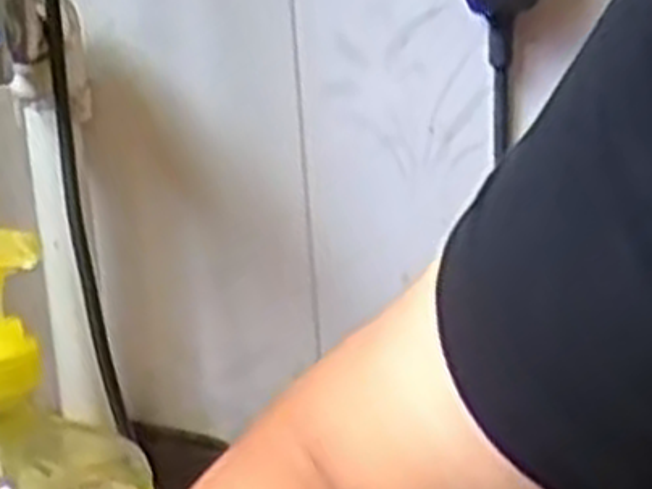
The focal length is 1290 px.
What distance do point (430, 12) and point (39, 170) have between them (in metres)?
0.20

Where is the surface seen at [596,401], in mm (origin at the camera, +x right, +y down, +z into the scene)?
(59, 34, 291)

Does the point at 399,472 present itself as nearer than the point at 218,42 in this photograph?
Yes

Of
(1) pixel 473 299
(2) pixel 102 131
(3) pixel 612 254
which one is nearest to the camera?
(3) pixel 612 254

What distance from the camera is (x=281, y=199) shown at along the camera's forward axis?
0.65 m

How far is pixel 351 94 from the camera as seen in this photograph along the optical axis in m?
0.62

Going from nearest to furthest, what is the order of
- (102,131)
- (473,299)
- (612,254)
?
(612,254) → (473,299) → (102,131)

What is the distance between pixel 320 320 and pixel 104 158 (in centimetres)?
13.3

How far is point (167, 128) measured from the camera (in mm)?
620

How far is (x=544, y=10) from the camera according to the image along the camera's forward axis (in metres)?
0.60

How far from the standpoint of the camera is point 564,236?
0.970 ft

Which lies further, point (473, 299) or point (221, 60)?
point (221, 60)

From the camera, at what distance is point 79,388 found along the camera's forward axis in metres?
0.61

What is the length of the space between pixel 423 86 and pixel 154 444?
0.22 meters

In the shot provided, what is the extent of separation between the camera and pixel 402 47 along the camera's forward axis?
0.61 m

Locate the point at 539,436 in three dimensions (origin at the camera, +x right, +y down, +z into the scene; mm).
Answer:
(49, 44, 303)

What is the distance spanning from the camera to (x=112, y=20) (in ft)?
1.97

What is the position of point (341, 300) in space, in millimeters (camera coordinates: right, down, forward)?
(7, 28, 635)

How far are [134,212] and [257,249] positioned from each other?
0.07 meters

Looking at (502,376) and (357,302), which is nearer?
(502,376)

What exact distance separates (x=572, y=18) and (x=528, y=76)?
0.03 m

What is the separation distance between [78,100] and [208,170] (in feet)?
0.28

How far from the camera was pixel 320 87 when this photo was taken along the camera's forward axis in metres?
0.62
